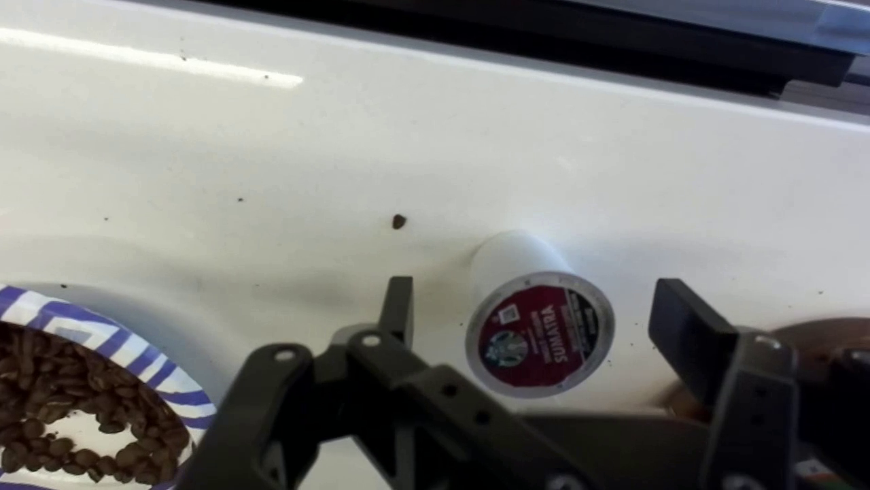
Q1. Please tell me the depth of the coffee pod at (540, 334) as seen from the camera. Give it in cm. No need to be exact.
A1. 16 centimetres

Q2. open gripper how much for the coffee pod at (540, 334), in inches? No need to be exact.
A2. 2 inches

